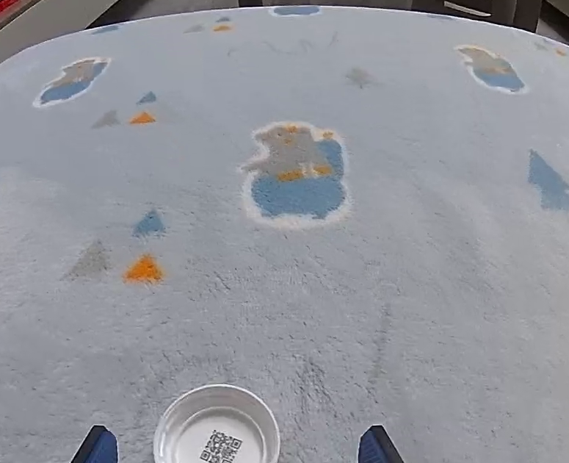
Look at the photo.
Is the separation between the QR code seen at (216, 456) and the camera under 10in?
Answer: Yes
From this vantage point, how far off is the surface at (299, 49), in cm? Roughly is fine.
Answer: It's roughly 35cm from the lens.
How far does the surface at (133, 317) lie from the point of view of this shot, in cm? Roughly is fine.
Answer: Approximately 17cm.
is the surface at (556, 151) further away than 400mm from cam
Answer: No
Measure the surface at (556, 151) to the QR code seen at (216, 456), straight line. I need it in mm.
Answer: Straight line: 276mm.
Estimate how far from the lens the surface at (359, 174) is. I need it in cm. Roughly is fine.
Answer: Close to 23cm.
